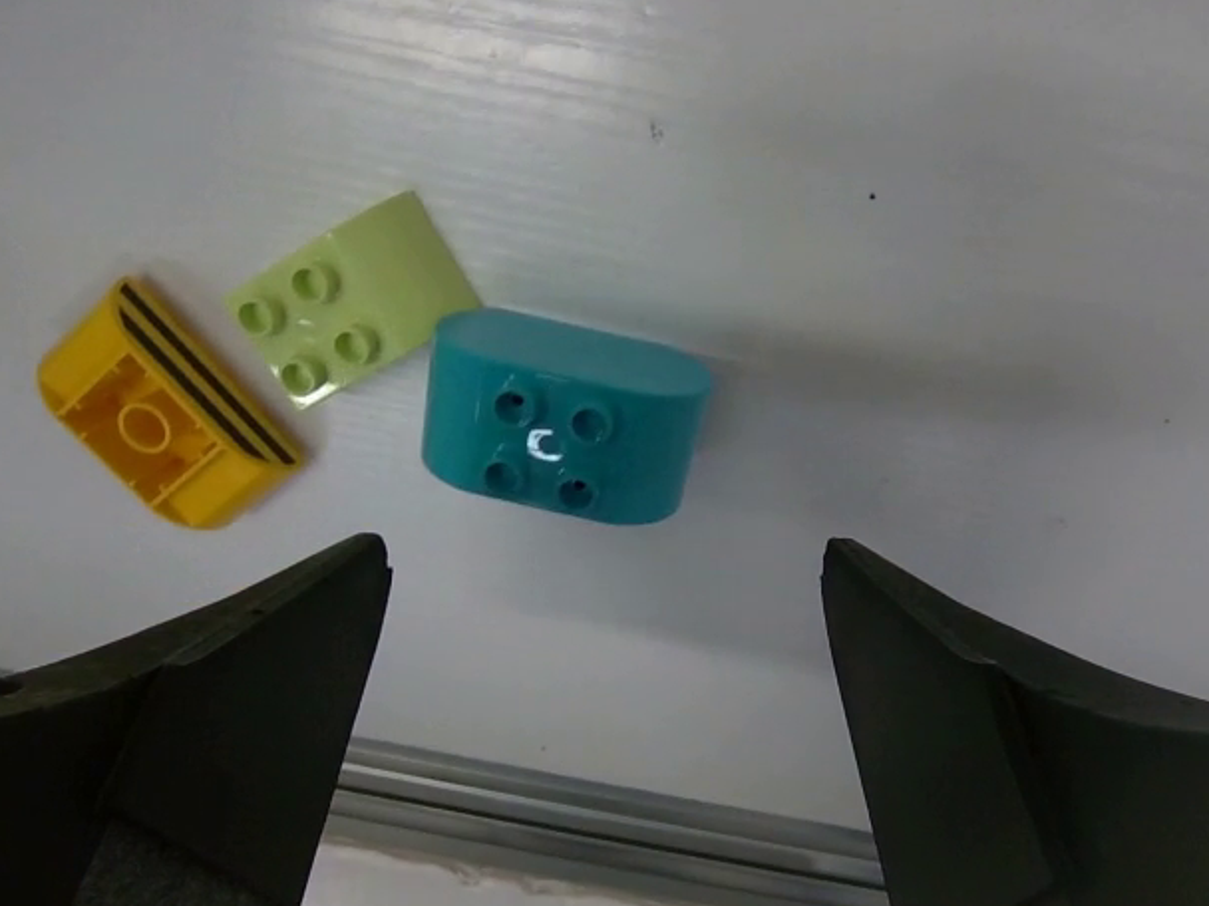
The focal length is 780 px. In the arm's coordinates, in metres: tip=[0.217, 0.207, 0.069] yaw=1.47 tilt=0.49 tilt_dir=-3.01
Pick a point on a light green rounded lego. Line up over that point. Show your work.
Light green rounded lego: at (360, 299)
Spot straight below the gripper: (615, 510)
Error right in the image ≈ -0.059 m
Error up in the image ≈ 0.040 m
Image right, in the arm's axes = (cos(yaw), sin(yaw)) = (cos(1.47), sin(1.47)) = (0.101, 0.995)
Image up, in the arm's axes = (-sin(yaw), cos(yaw)) = (-0.995, 0.101)
Move = error right · image right + error up · image up = -0.059 · (0.101, 0.995) + 0.040 · (-0.995, 0.101) = (-0.046, -0.055) m
Target = tip + move = (0.217, 0.207) + (-0.046, -0.055) = (0.171, 0.152) m
Distance to move = √((-0.046)² + (-0.055)²) = 0.072 m
Lined up before moving (within 0.02 m)? 0.072 ≥ 0.02, so no
